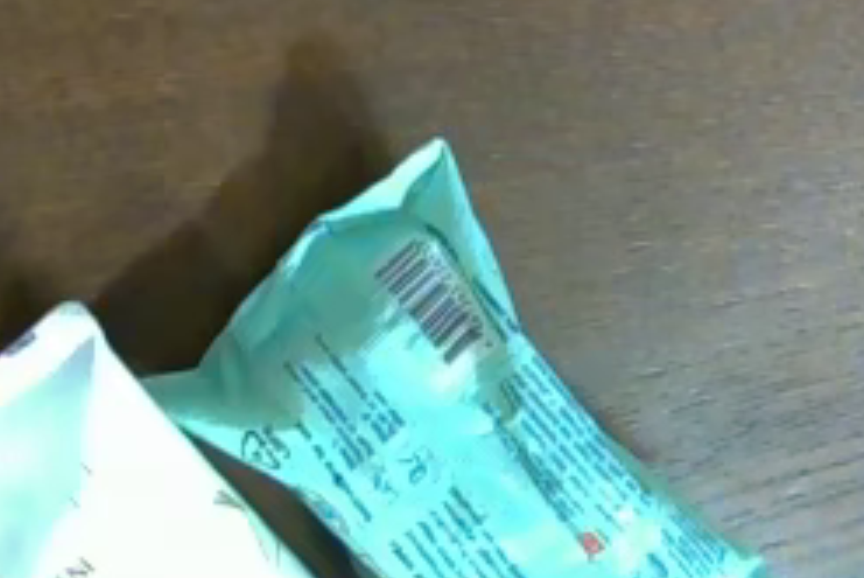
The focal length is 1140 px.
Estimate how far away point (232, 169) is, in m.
0.239
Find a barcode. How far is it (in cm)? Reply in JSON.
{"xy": [421, 278], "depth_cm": 22.0}
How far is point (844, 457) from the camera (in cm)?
27.1
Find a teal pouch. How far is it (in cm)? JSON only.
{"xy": [372, 387], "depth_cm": 21.5}
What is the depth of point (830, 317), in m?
0.265
